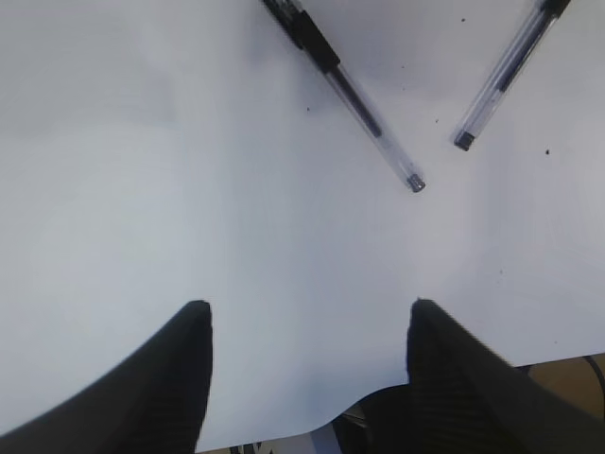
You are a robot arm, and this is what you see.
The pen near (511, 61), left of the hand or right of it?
Right.

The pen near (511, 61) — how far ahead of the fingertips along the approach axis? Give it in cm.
About 16.7 centimeters.

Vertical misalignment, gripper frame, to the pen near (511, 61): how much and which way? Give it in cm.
5.7 centimeters up.

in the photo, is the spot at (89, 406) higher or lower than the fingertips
Lower.

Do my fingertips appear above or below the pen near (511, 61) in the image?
Below.

